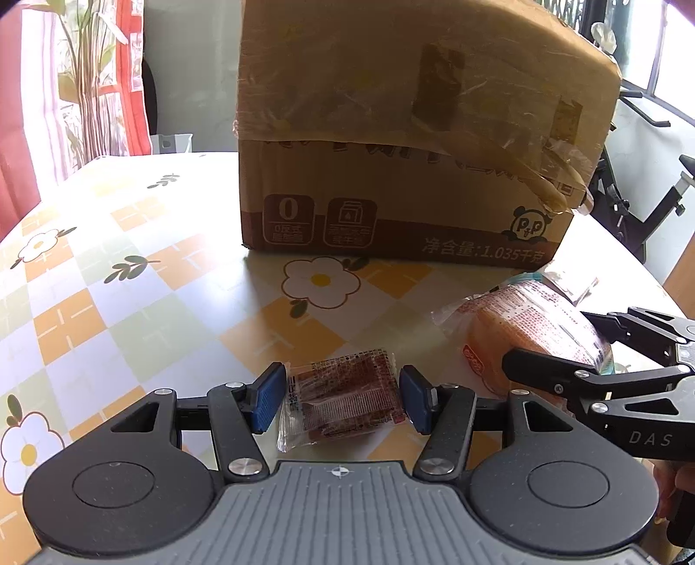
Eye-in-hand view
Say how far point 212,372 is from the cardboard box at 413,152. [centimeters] 18.4
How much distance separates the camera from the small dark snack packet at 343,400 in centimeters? 14.9
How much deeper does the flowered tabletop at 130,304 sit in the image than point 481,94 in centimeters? 2.6
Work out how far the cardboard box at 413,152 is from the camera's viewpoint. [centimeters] 19.7
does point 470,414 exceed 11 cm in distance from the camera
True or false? false
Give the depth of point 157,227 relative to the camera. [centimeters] 26.3
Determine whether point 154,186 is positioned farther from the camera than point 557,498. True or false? true
